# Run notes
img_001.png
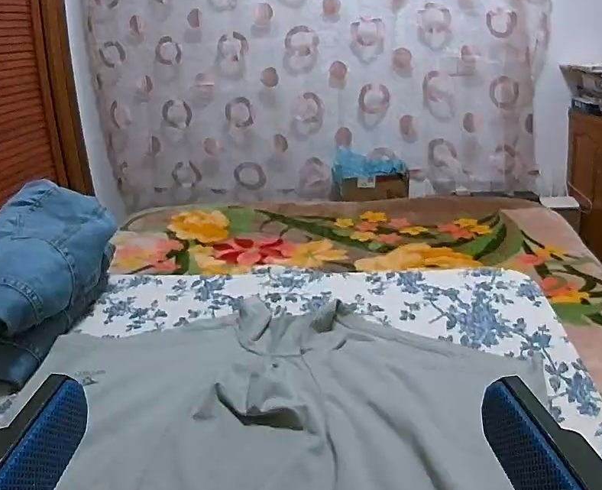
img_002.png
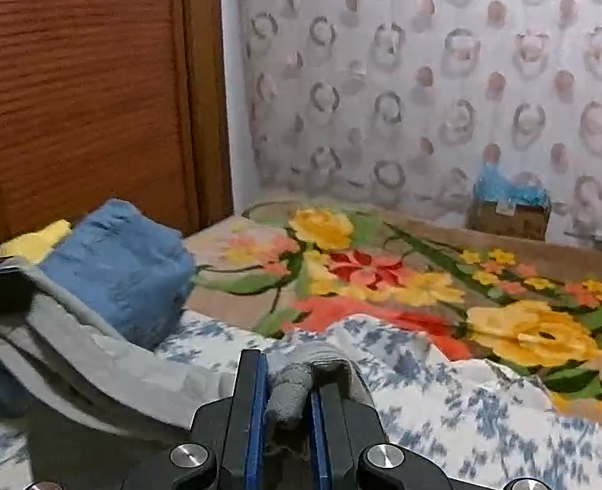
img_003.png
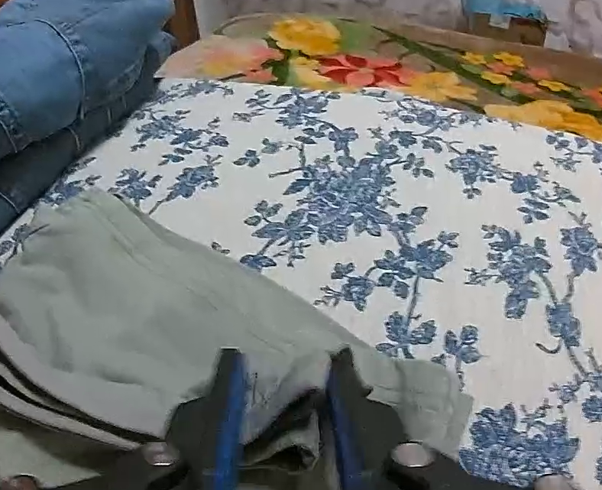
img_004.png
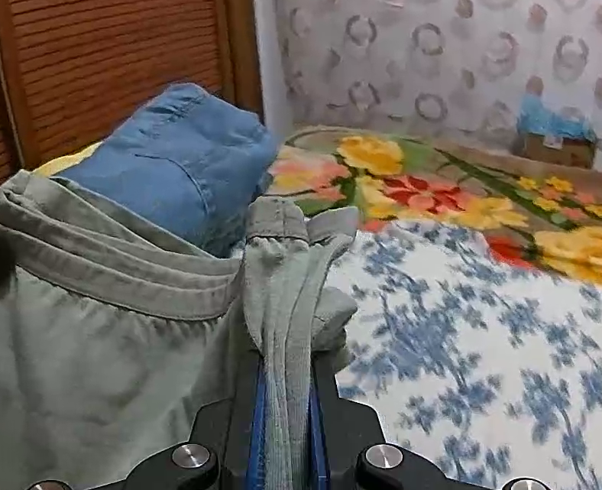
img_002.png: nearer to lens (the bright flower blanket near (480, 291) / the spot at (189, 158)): the bright flower blanket near (480, 291)
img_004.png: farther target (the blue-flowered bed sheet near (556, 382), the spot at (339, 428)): the blue-flowered bed sheet near (556, 382)
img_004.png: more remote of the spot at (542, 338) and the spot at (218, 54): the spot at (218, 54)
